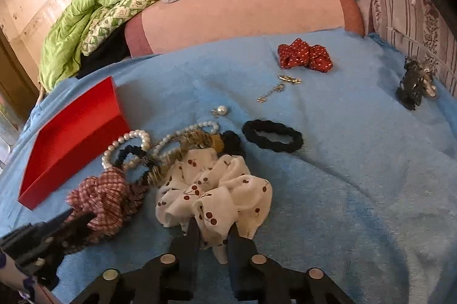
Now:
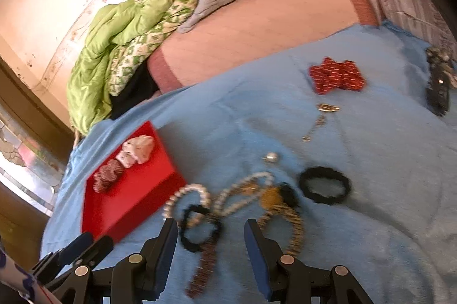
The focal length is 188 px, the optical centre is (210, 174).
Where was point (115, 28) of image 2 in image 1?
out of view
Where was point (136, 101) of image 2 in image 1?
[104, 63]
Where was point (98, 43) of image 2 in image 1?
[84, 1]
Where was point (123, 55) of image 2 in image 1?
[104, 16]
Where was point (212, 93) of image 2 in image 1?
[178, 59]
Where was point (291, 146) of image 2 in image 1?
[243, 104]
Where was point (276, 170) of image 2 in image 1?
[223, 120]
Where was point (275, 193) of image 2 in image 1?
[218, 140]
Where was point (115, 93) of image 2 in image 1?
[86, 53]
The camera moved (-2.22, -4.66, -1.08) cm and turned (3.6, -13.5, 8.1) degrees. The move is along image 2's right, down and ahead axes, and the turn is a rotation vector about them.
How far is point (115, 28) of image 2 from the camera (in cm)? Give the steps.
In image 1: out of view, so can't triangulate
Depth ≈ 44.5 cm
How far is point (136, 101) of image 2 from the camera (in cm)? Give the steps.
In image 1: (104, 63)
Lens distortion: too large to triangulate
Depth ≈ 64.4 cm
